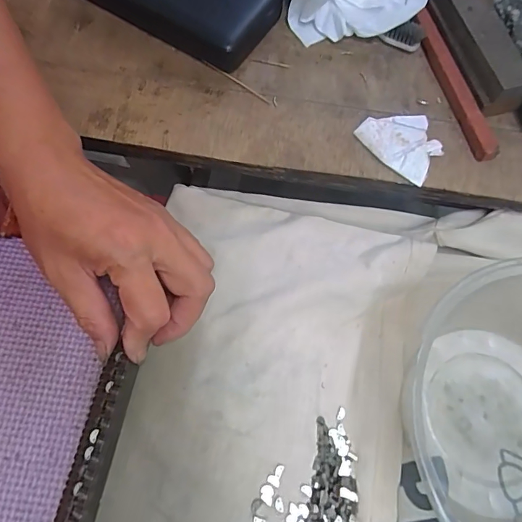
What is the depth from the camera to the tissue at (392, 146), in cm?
27.9
